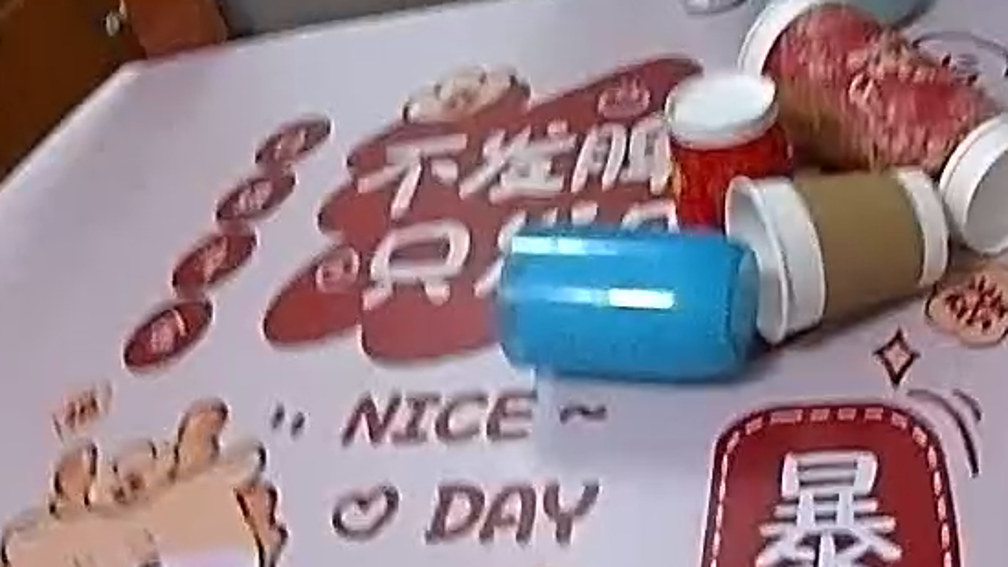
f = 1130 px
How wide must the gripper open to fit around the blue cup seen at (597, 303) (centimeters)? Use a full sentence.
To grasp the blue cup seen at (597, 303), the gripper must open about 6.5 centimeters.
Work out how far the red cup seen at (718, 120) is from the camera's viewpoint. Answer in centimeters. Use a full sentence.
The red cup seen at (718, 120) has a depth from the camera of 51.6 centimeters.
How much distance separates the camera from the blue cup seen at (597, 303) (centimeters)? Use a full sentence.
Seen from the camera, the blue cup seen at (597, 303) lies at a depth of 47.5 centimeters.
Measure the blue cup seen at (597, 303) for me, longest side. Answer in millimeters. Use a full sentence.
A ruler laid along the blue cup seen at (597, 303) would read about 110 millimeters.
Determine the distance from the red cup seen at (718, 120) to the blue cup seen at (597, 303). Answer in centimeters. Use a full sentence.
The distance from the red cup seen at (718, 120) to the blue cup seen at (597, 303) is 11.3 centimeters.
